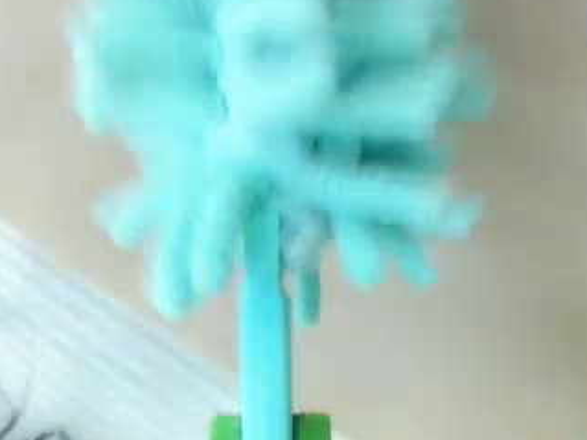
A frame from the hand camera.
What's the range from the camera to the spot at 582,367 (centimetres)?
It's 27.7 cm away.
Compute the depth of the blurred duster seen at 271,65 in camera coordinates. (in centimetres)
Estimated at 10.6 cm.
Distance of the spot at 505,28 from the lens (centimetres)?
I'd estimate 26.2 cm.
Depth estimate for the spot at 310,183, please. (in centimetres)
Looks like 10.9 cm.
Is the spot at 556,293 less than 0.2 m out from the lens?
No.
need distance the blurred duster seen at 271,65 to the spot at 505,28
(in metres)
My estimate is 0.189 m.
